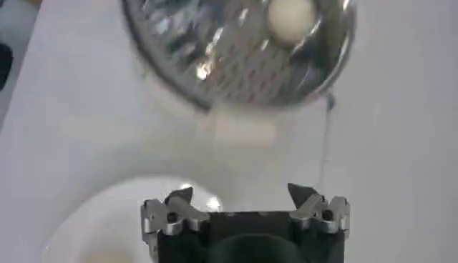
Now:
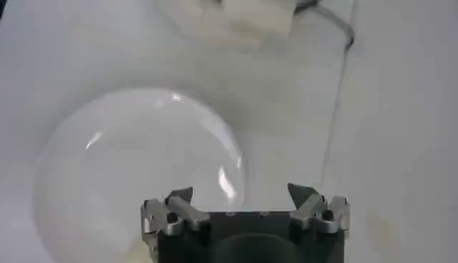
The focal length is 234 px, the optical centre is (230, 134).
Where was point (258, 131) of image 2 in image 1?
[251, 199]
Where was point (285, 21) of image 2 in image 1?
[271, 137]
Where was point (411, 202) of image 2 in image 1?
[402, 247]
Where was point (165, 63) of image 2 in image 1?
[160, 147]
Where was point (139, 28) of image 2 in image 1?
[134, 117]
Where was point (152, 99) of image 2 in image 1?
[148, 186]
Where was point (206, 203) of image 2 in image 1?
out of view
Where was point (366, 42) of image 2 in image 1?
[346, 100]
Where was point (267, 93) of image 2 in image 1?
[257, 162]
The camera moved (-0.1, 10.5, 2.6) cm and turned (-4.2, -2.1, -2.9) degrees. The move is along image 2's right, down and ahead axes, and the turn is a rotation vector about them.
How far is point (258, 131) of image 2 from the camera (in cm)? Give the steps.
Same point in image 1: (251, 199)
Lens distortion: small
Corrected for the turn = (251, 199) rotated by (4.2, 2.1, 2.9) degrees = (256, 182)
Shift in y = 182 − 131 = 51 px
Pixels from centre = 182 − 134 = 48 px
Depth = (focal length × move down − pixels from centre × move ahead) ÷ shift = (234 × 10.5 − 48 × 2.6) ÷ 51 = (2457 − 124.8) ÷ 51 = 2332.2 ÷ 51 = 45.7 cm
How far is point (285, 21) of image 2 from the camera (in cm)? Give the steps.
Same point in image 1: (271, 137)
Lens distortion: small
Corrected for the turn = (271, 137) rotated by (4.2, 2.1, 2.9) degrees = (280, 122)
Shift in y = 122 − 21 = 101 px
Pixels from centre = 122 − 134 = -12 px
Depth = (focal length × move down − pixels from centre × move ahead) ÷ shift = (234 × 10.5 − (-12) × 2.6) ÷ 101 = (2457 − (-31.2)) ÷ 101 = 2488.2 ÷ 101 = 24.6 cm
